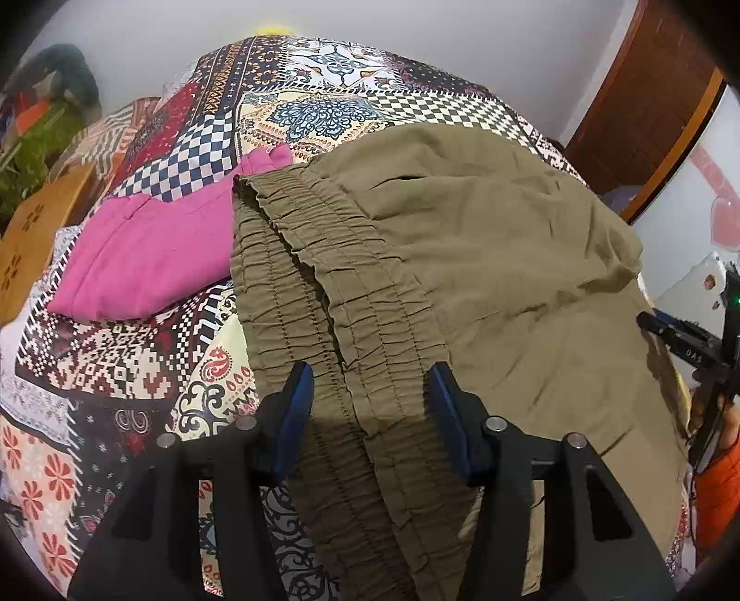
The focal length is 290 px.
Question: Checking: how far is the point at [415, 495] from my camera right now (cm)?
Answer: Estimated at 8 cm.

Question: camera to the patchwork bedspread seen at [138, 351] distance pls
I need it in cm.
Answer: About 15 cm from the camera.

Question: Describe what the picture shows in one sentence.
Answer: A gripper's two jaws are over an olive-brown garment with a gathered waistband, lying beside a folded pink cloth on a patchwork-patterned cover, with another gripper device held at the right.

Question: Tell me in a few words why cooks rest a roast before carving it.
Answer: To keep the meat juicy

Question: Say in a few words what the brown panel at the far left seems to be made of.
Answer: Wood

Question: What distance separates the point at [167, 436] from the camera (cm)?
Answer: It's about 6 cm away.

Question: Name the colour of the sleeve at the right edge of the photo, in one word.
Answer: Orange

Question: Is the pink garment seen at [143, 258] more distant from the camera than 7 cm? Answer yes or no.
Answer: Yes

